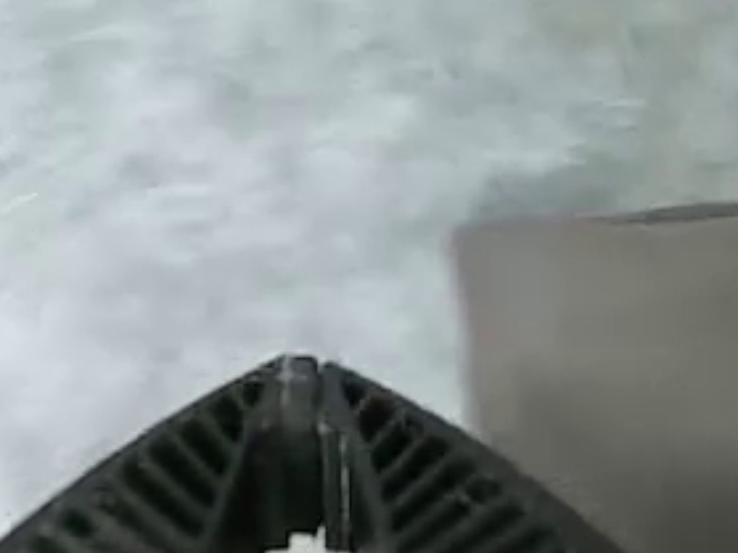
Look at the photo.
Looking through the camera, pixel column 540, row 429 is about 0.193 meters away.
Of the two, pixel column 562, row 242 and pixel column 421, row 501, the one nearest the camera is pixel column 421, row 501.
The range from the camera to pixel column 355, row 207 is 0.185 meters.
From the viewpoint of this photo, pixel column 609, row 93 is 0.180 meters away.
